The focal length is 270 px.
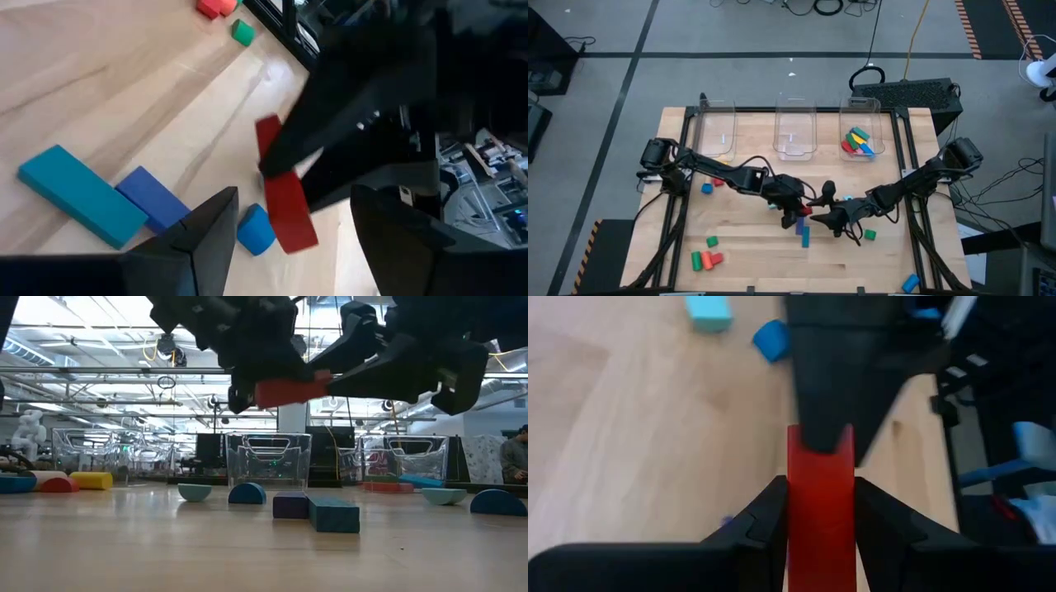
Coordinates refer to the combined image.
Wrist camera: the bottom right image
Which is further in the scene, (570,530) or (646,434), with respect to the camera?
(646,434)

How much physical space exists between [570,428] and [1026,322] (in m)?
0.707

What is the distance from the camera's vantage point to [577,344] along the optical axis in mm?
191

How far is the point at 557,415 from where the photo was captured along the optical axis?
17.1 centimetres

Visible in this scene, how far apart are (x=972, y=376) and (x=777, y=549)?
64.3 cm

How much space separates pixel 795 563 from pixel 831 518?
0.020 metres

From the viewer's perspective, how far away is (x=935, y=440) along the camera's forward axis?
33.7 cm

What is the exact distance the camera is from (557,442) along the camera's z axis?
0.544ft

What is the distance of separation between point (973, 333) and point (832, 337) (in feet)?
1.833

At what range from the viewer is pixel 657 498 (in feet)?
0.590

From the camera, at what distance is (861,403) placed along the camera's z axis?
0.394 ft

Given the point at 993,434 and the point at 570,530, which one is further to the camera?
the point at 993,434

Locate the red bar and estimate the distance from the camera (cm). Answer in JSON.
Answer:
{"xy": [820, 511], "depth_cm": 9.2}

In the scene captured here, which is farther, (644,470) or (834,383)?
(644,470)

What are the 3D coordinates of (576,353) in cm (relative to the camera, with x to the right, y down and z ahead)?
(-15.5, -6.7, 18.9)

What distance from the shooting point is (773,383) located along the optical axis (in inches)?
10.08

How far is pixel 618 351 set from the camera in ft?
0.662

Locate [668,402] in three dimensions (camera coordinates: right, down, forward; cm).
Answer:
(-9.7, -3.4, 20.5)
